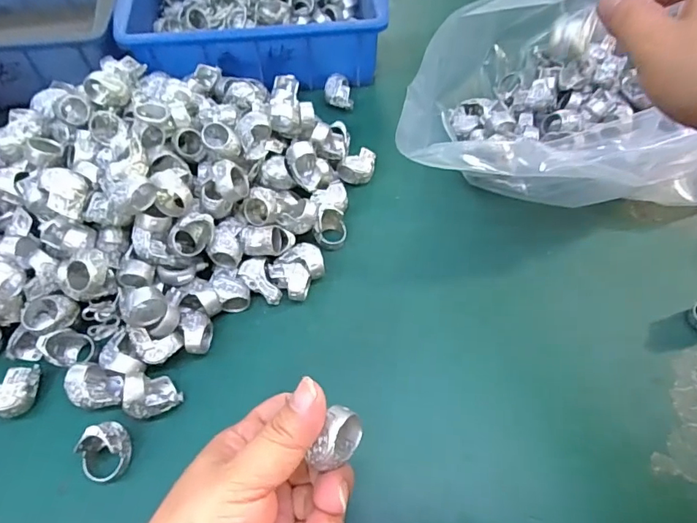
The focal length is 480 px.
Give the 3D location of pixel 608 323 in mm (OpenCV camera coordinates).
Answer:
(190, 45, 350)

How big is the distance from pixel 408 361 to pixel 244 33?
12.58 inches

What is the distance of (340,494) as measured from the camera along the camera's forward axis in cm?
21.1

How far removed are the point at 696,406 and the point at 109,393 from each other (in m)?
0.381

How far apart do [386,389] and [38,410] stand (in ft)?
0.749

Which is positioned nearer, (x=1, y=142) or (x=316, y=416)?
(x=316, y=416)

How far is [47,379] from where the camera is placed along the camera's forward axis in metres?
0.322

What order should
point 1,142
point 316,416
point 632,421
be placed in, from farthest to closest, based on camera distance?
point 1,142, point 632,421, point 316,416

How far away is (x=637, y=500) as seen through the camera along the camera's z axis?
286mm

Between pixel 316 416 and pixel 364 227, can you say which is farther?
pixel 364 227

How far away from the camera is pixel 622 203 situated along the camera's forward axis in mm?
405

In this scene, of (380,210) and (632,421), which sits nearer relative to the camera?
(632,421)

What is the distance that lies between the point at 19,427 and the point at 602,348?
39.3cm

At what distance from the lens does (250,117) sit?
365 millimetres

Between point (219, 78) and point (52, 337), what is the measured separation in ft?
0.838

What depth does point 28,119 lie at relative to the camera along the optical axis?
364 millimetres

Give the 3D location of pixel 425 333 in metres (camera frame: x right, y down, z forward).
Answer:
(0.055, 0.051, 0.342)

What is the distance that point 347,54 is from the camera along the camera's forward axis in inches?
17.68

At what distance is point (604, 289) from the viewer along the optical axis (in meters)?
0.366

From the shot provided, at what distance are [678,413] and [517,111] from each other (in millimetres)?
271

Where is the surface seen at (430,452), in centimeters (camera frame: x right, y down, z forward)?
(5.2, 12.2, 30.4)

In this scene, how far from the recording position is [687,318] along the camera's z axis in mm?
347

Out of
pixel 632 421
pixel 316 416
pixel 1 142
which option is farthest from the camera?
pixel 1 142
